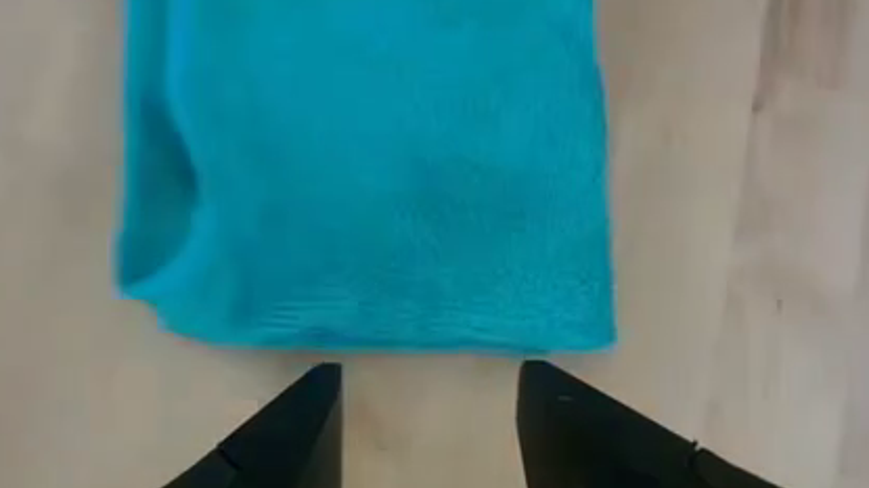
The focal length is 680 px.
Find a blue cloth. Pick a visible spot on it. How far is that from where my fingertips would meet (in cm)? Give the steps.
Where the fingertips would meet: pixel (426, 399), depth: about 11.0 cm
Blue cloth: pixel (365, 95), depth: about 21.5 cm
Ahead = object depth - fingertip depth = 21.5 - 11.0 = 10.5 cm
Right of the fingertips: about -1.0 cm
Down from the fingertips: about -7.8 cm
Distance = sqrt(ahead^2 + right^2 + down^2) = sqrt(10.5^2 + (-1.0)^2 + (-7.8)^2) = 13.1 cm
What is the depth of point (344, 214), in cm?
20.7
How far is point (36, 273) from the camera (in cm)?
20.9
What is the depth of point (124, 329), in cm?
20.9
